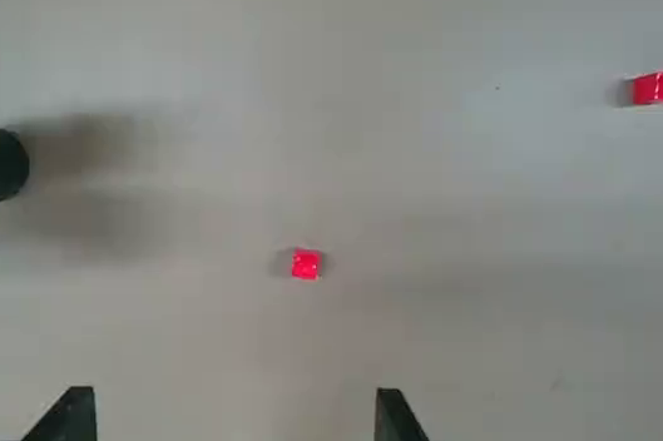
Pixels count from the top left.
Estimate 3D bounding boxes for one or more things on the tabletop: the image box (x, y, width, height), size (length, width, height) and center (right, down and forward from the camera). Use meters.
red cube: [292, 248, 30, 33]; [0.034, 0.033, 0.042]; [-0.031, 0.053, 0.612] m

